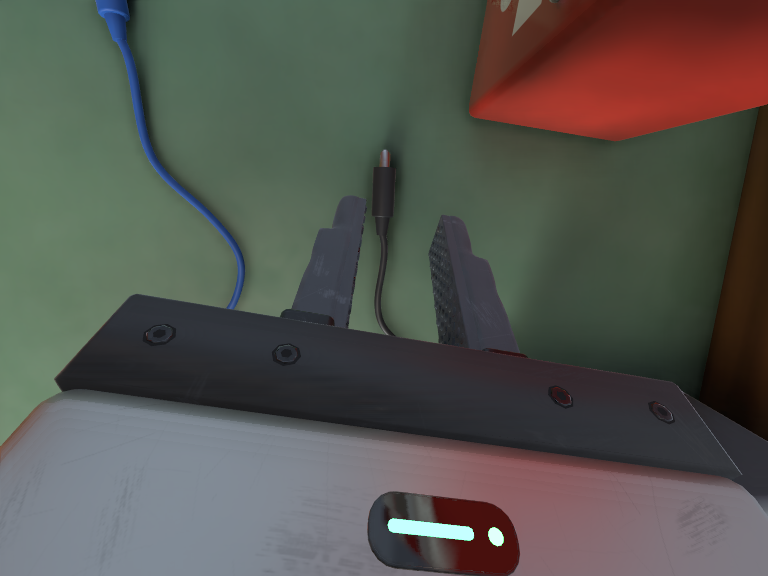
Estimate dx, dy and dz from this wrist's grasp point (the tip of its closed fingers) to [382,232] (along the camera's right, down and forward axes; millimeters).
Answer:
(-7, -5, 45)

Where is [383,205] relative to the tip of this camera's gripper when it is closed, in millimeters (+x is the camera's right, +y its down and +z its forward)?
(-7, -18, 38)

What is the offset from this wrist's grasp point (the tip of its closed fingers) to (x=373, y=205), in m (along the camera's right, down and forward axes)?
(-0.012, -0.019, 0.041)

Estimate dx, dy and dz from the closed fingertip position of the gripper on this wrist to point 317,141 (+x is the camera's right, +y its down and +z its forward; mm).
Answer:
(-43, -53, 41)

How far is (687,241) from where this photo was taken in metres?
0.216

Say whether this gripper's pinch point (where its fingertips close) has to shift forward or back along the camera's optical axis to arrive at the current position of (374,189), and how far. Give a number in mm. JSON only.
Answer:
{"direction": "forward", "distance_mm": 39}

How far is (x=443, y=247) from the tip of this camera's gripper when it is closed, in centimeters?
2.7

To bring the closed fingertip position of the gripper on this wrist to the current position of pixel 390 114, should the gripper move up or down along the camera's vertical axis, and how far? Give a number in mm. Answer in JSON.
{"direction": "up", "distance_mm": 68}

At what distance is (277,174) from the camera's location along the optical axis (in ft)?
0.635

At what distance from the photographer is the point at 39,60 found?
17.5 centimetres

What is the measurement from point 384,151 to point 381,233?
4.3 centimetres

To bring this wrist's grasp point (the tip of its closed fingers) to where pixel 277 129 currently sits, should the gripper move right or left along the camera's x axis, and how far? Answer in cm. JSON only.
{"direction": "left", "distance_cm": 6.4}

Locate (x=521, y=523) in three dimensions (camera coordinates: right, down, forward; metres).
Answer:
(0.018, 0.031, 0.046)

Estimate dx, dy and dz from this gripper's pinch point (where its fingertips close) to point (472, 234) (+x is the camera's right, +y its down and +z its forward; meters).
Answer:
(0.046, -0.005, 0.057)

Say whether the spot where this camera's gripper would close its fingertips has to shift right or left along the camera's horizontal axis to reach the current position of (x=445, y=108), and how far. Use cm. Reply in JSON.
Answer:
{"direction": "right", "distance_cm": 2.7}

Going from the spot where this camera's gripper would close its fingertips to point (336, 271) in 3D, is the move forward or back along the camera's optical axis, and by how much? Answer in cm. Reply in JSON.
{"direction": "back", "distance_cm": 5.0}

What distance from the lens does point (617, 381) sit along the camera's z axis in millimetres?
71

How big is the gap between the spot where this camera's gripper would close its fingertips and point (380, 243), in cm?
5.6
